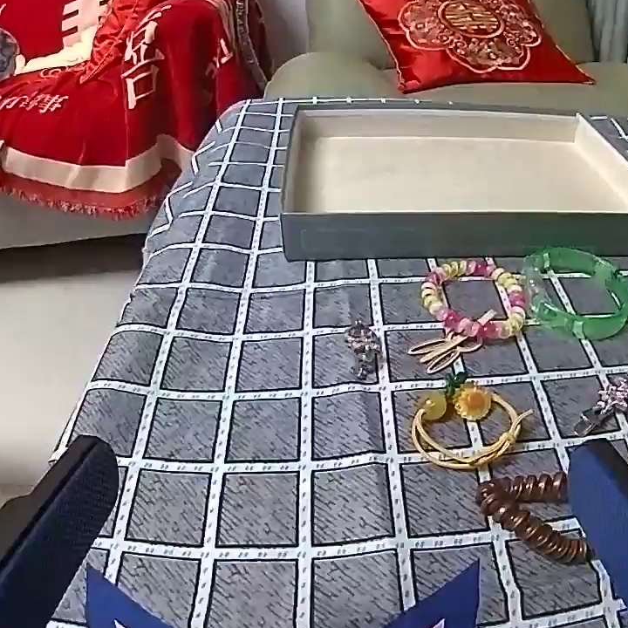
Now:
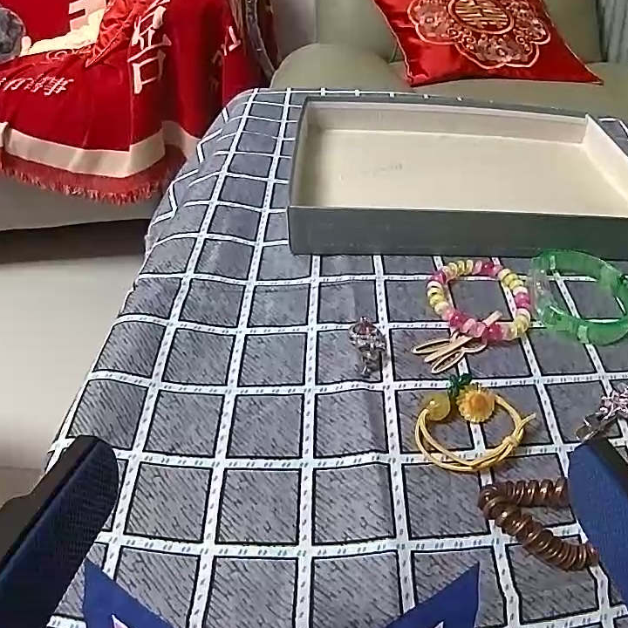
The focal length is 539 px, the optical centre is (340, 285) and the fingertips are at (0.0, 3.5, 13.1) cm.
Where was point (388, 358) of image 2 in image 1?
[384, 360]
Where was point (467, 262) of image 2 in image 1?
[460, 263]
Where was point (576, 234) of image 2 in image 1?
[570, 231]
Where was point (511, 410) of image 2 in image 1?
[508, 407]
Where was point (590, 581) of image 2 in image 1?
[591, 574]
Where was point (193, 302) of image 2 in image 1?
[189, 310]
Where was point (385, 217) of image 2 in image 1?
[378, 221]
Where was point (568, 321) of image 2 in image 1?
[563, 317]
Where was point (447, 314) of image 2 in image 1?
[441, 315]
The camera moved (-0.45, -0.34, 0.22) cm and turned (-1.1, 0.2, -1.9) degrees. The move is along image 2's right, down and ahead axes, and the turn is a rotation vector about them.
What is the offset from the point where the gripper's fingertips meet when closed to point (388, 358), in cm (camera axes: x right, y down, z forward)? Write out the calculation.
Match in image 1: (384, 360)
Lens distortion: small
Without the rotation = (384, 360) rotated by (1.1, -0.2, 1.9) degrees = (380, 351)
Shift in x = 380 - 388 = -8 px, too small to triangulate
Estimated depth ≈ 27.4 cm
Right of the camera = (x - centre x) * depth / focal length = (388 - 340) * 27.4 / 539 = 2.4 cm
Down from the camera = (y - centre y) * depth / focal length = (358 - 285) * 27.4 / 539 = 3.7 cm
Offset = (right, down, depth) - fingertips = (2.4, 3.7, 27.4) - (0.0, 3.5, 13.1) = (2.4, 0.2, 14.3) cm
Is that point where the fingertips would close? no
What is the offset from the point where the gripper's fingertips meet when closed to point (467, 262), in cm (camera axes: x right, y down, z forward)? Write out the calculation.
Match in image 1: (460, 263)
Lens distortion: small
Without the rotation = (460, 263) rotated by (1.1, -0.2, 1.9) degrees = (459, 257)
Shift in x = 459 - 467 = -8 px, too small to triangulate
Estimated depth ≈ 32.8 cm
Right of the camera ≈ 7.9 cm
Down from the camera ≈ -1.4 cm
Offset = (right, down, depth) - fingertips = (7.9, -1.4, 32.8) - (0.0, 3.5, 13.1) = (7.9, -4.9, 19.7) cm
Is that point where the fingertips would close? no
